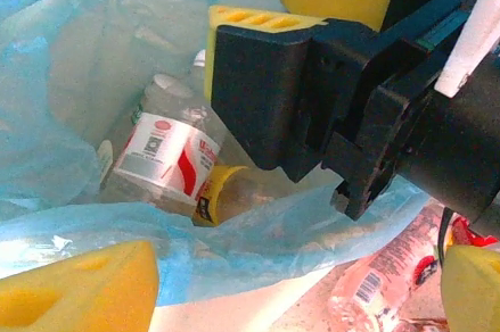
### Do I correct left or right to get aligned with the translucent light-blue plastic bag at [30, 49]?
left

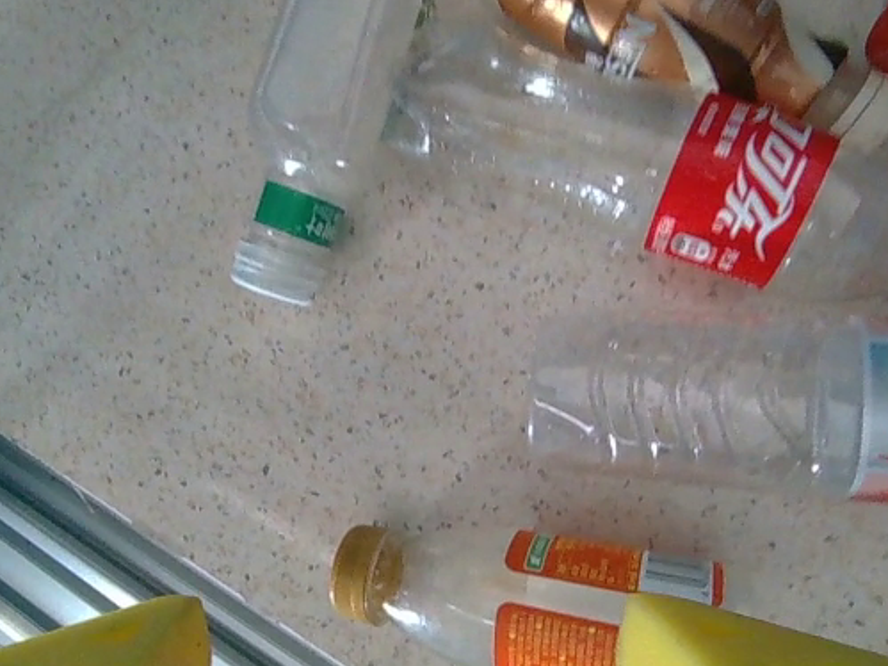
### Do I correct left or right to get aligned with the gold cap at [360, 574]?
left

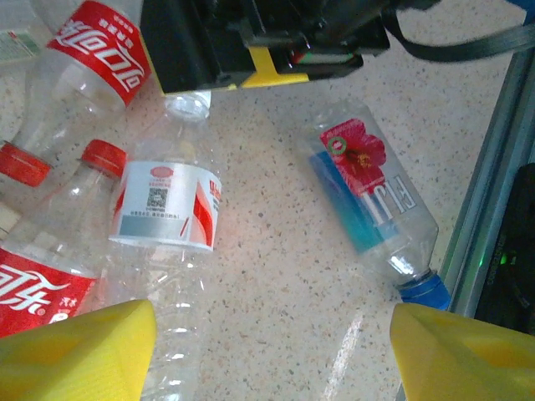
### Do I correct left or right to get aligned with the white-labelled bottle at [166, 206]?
left

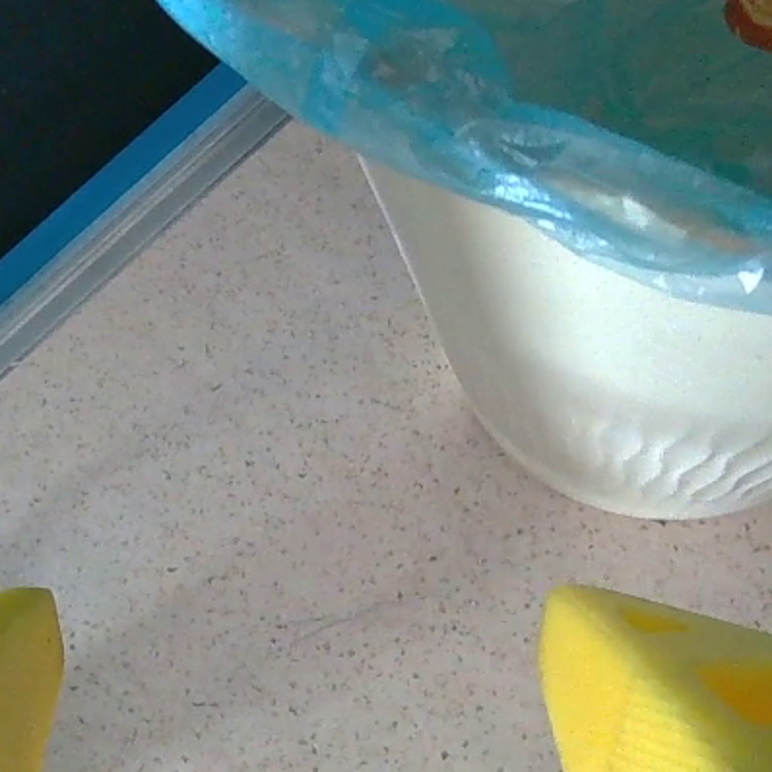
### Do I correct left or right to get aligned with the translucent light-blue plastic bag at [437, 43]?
right

